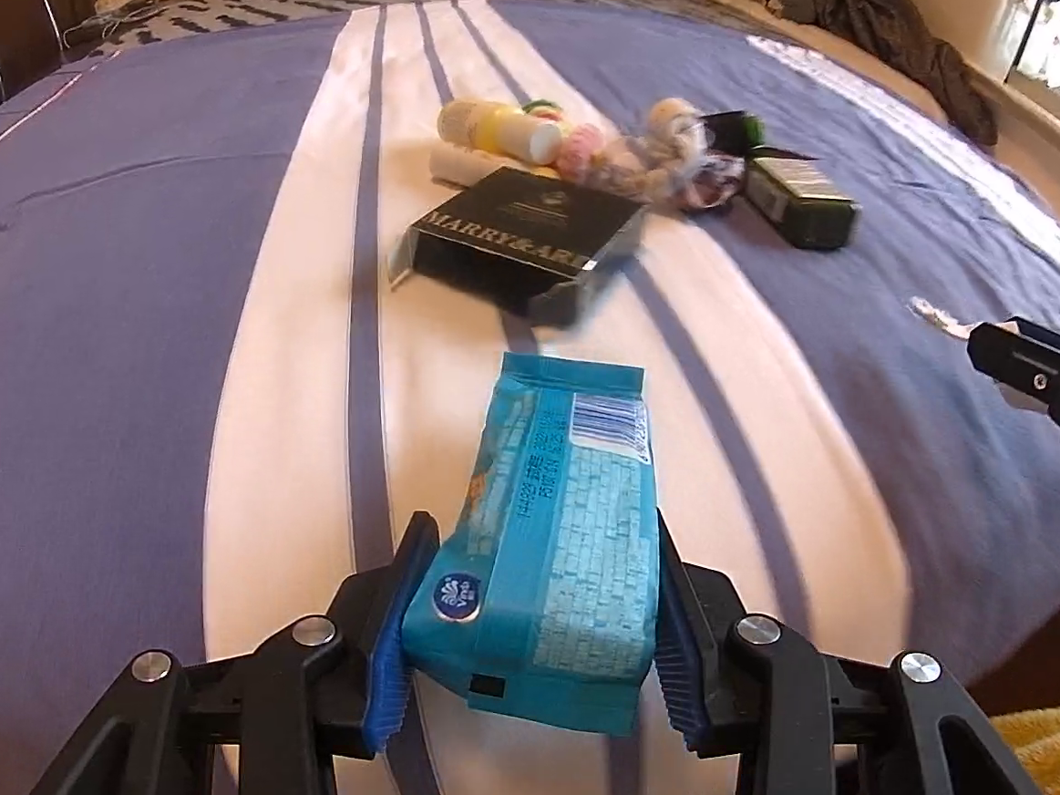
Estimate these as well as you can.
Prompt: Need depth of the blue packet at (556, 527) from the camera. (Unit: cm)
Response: 9.6 cm

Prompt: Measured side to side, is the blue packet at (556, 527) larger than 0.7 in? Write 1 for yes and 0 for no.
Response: 1

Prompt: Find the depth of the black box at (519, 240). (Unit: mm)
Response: 196 mm

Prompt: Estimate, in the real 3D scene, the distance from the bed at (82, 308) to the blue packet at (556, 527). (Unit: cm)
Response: 22.6 cm

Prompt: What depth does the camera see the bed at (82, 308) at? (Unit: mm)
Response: 182 mm

